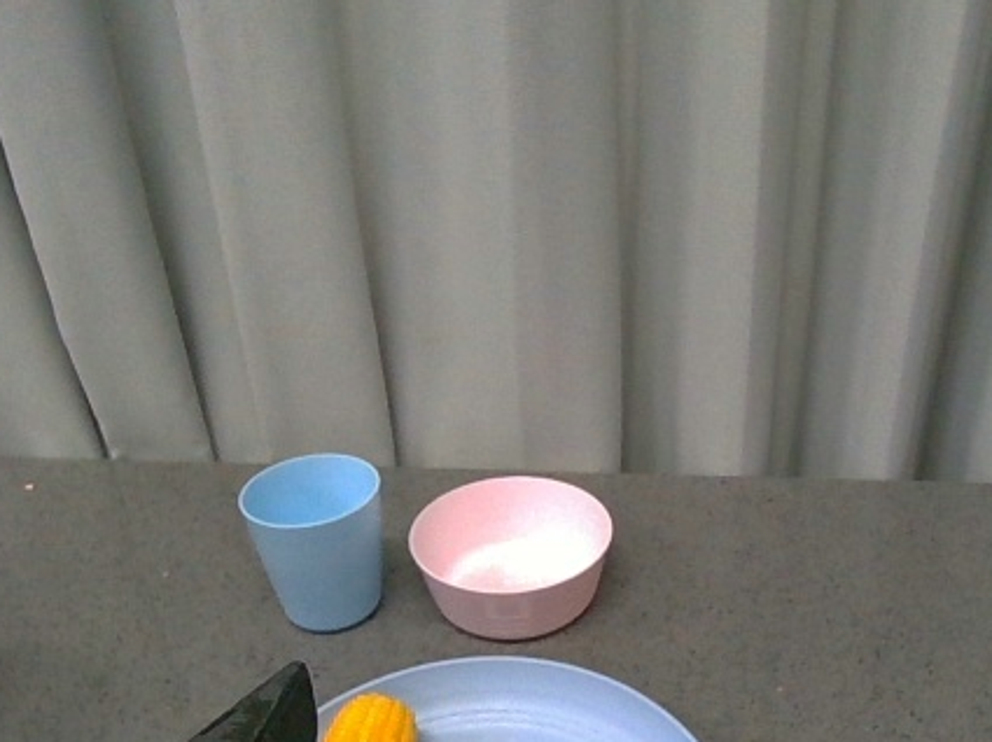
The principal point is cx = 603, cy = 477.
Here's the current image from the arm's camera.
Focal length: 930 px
Operator: Locate the cup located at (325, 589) in 3D relative to the camera. Output x, y, z in inches, where the axes are x forward, y left, z up.
Robot: (20.4, 6.1, -2.4)
